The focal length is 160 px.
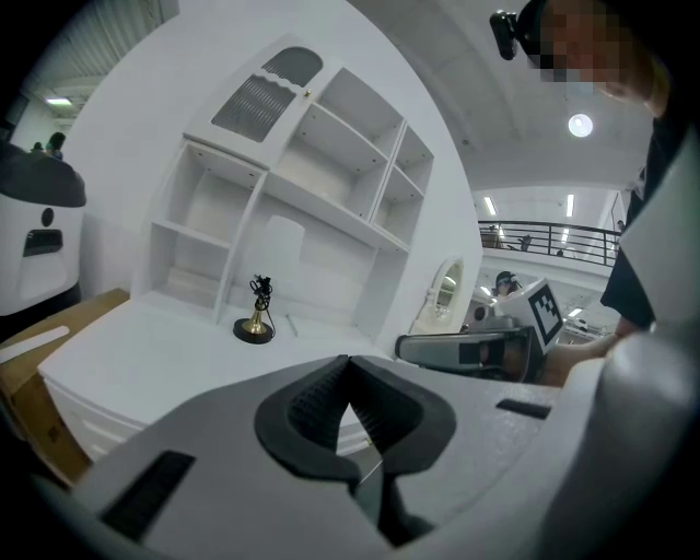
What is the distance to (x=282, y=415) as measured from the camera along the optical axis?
0.154 feet

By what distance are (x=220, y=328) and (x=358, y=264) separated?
73.0 cm

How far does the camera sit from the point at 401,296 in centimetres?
118.0

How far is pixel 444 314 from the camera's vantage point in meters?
1.639

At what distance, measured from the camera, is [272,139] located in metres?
0.381

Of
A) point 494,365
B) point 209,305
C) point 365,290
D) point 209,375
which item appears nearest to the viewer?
point 494,365

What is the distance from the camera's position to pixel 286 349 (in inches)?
19.09

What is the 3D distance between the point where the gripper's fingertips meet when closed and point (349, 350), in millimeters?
597

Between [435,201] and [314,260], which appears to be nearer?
[314,260]

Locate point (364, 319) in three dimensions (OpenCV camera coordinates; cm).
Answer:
(7.9, 23.1, 91.6)

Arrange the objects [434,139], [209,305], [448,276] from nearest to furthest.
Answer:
[209,305] → [434,139] → [448,276]

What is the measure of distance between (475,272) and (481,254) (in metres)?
0.351

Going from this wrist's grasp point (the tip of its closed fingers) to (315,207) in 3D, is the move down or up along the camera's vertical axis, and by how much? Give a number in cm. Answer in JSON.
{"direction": "up", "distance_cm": 34.2}

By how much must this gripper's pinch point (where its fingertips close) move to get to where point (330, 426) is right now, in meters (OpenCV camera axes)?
(-0.020, 0.035, -0.030)

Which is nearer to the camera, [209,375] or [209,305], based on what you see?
[209,375]

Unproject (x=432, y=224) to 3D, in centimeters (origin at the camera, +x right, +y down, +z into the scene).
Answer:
(67.5, -45.1, 124.7)

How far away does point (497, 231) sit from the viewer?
3.658m

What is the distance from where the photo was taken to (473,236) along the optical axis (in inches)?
69.81

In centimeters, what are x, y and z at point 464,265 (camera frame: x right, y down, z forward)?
(122.6, -15.2, 157.9)

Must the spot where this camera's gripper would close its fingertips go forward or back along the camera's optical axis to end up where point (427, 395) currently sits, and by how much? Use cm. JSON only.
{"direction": "back", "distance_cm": 5.2}

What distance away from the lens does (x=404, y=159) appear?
89.3 cm

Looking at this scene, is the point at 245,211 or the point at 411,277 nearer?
the point at 245,211

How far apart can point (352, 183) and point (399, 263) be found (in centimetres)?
49.7

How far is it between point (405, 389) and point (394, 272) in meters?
0.808

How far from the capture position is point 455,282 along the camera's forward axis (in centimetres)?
167.0

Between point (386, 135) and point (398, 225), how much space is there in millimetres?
508

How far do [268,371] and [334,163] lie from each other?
91.6 centimetres
